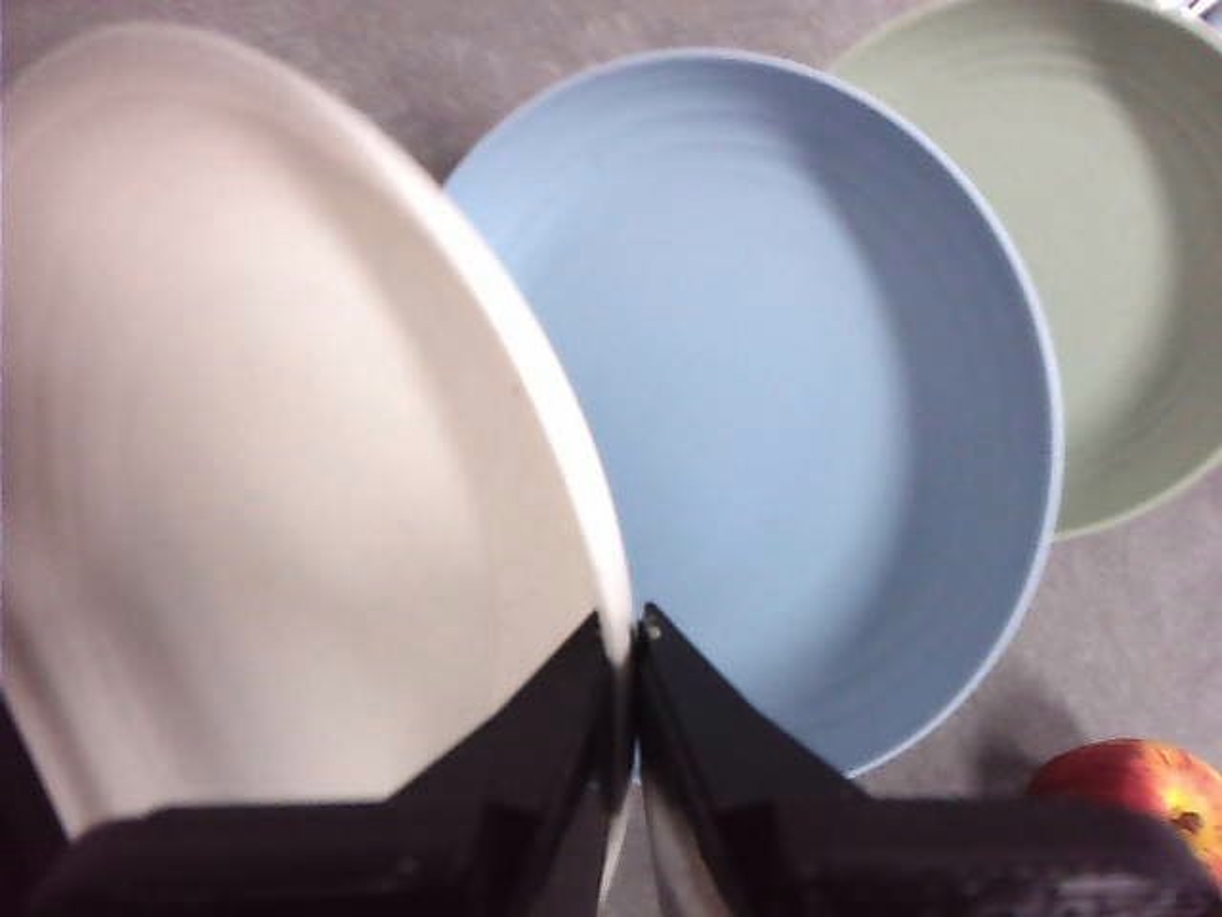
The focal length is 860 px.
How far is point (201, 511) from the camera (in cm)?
17.2
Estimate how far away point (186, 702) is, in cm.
18.5
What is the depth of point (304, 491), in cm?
16.0
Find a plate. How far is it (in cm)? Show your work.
Position in the image: (783, 304)
Edge pixels: (654, 55), (955, 703)
Span in pixels = sqrt((955 - 654)**2 + (703 - 55)**2) = 714 px
Real span ~ 17.8 cm
Distance = focal length * real span / span in pixels = 860 * 17.8 / 714 = 21.4 cm
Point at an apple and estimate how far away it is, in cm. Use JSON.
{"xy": [1142, 774], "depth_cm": 31.5}
